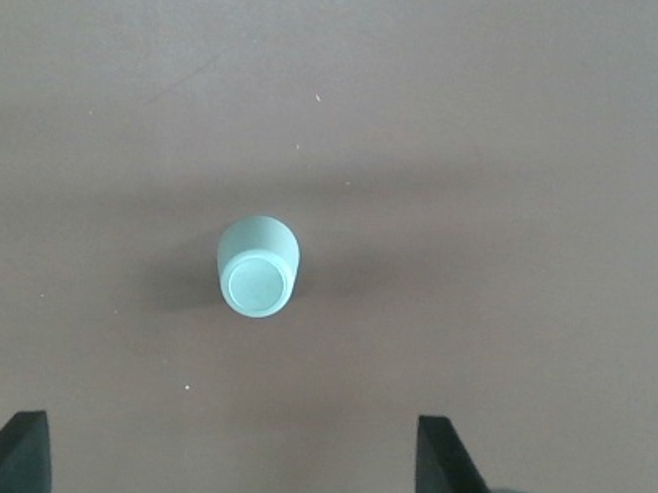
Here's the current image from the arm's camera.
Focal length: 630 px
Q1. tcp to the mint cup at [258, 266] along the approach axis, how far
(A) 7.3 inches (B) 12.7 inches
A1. B

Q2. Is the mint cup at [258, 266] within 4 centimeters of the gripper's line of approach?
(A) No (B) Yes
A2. B

